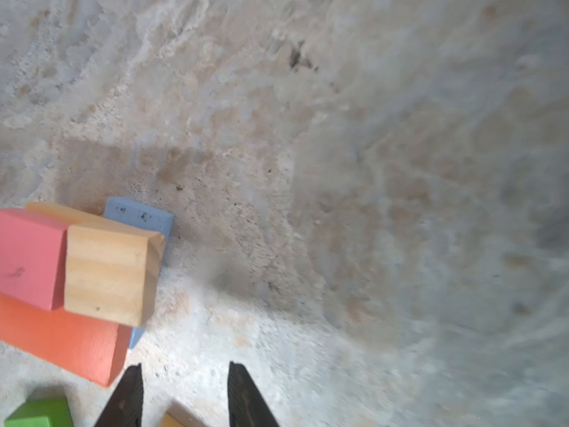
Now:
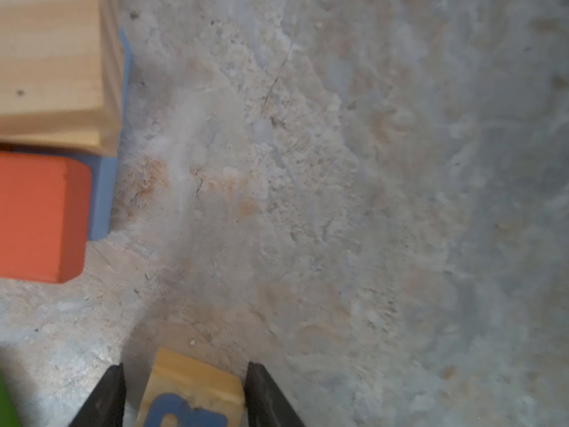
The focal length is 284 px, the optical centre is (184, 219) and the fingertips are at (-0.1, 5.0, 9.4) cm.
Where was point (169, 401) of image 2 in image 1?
out of view
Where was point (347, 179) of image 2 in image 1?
[320, 340]
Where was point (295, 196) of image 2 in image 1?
[278, 342]
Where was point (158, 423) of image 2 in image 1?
out of view
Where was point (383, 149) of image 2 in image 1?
[353, 325]
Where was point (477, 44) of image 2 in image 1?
[450, 263]
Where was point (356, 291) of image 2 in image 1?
[314, 420]
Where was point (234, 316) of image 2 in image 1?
[221, 411]
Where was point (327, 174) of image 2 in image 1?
[305, 333]
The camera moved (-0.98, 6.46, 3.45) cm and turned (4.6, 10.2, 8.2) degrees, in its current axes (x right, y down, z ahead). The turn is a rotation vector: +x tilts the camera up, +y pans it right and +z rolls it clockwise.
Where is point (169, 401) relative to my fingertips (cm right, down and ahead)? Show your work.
In image 1: out of view, so can't triangulate
Depth by eye ≈ 8.2 cm
Right of the camera ≈ -0.4 cm
Down from the camera ≈ 4.9 cm
Offset = (right, down, depth) - fingertips = (-0.4, 4.9, 8.2) - (-0.1, 5.0, 9.4) = (-0.3, -0.1, -1.2) cm
If I closed now, would that point be between the fingertips? yes
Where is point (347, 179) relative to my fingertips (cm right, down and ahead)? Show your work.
In image 1: (320, 340)
Lens distortion: small, but non-square pixels can throw off triangulation
Depth by eye ≈ 9.5 cm
Right of the camera = (x - centre x) * depth / focal length = (347 - 184) * 9.5 / 284 = 5.5 cm
Down from the camera = (y - centre y) * depth / focal length = (179 - 219) * 9.5 / 284 = -1.3 cm
Offset = (right, down, depth) - fingertips = (5.5, -1.3, 9.5) - (-0.1, 5.0, 9.4) = (5.6, -6.3, 0.1) cm
If I closed now, would that point be between the fingertips? no
